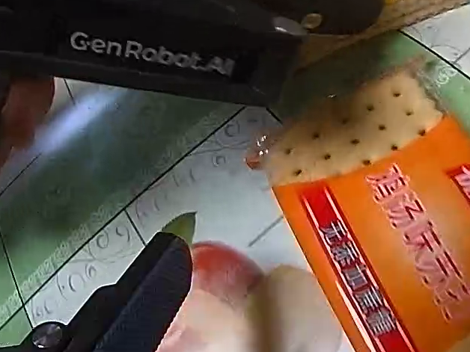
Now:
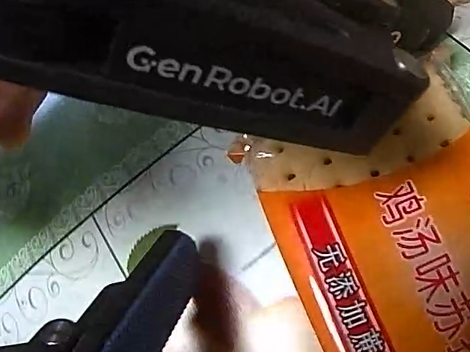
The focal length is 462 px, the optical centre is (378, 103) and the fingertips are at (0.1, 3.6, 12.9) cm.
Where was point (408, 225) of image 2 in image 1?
[396, 201]
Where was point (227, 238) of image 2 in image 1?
[238, 221]
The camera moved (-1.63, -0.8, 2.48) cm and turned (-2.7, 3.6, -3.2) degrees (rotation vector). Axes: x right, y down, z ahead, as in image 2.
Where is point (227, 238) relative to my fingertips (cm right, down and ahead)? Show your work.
Same point in image 1: (238, 221)
Lens distortion: large, but it mostly cancels out here
Corrected for the turn = (238, 221) rotated by (2.7, -3.6, 3.2) degrees = (201, 192)
Parallax in y = 192 - 238 = -46 px
Pixels from centre = 192 - 103 = 89 px
Depth = (focal length · move down - pixels from centre · move ahead) / parallax = (462 · (-0.8) - 89 · 2.48) / (-46) = (-369.6 - 220.72) / (-46) = -590.32 / (-46) = 12.8 cm
Right of the camera ≈ -4.5 cm
Down from the camera ≈ 4.0 cm
From the fingertips = (right, down, depth) - fingertips = (-4.5, 4.0, 12.8) - (0.1, 3.6, 12.9) = (-4.6, 0.4, -0.1) cm
Between the fingers? maybe
